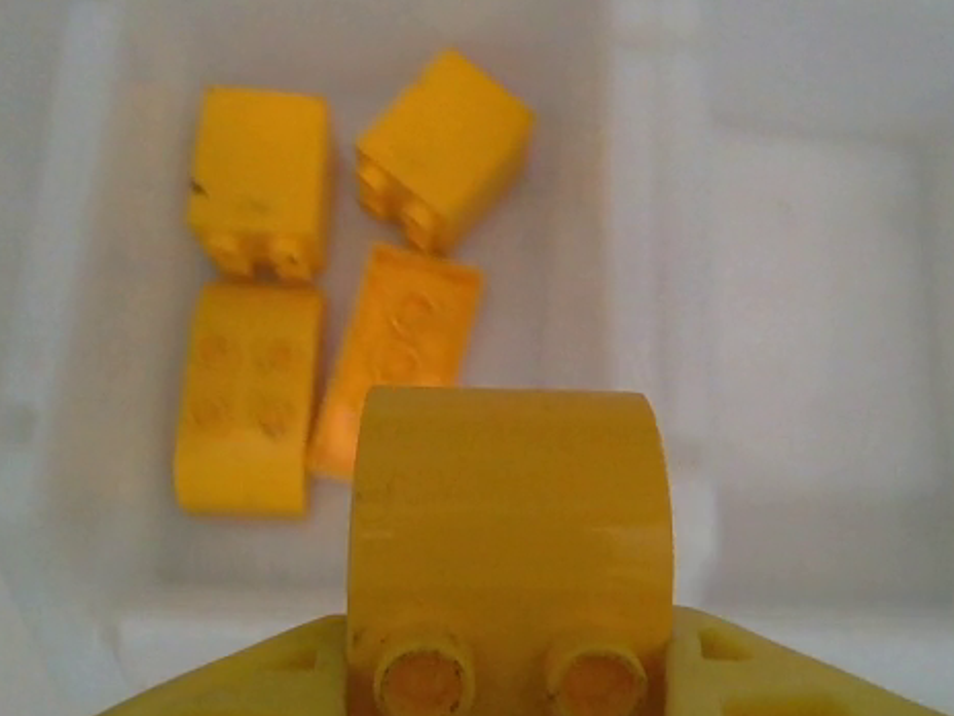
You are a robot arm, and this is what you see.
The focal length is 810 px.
Versus the yellow lego @ (443, 153), is the yellow brick @ (247, 402) further right or further left in the image?
Answer:
Left.
Quick one: the yellow brick @ (247, 402) wider than 5cm? Return a boolean.
Answer:
False
vertically in the picture, does the yellow brick @ (247, 402) go down or up to reach the yellow lego @ (443, 153)?
Answer:
Up.
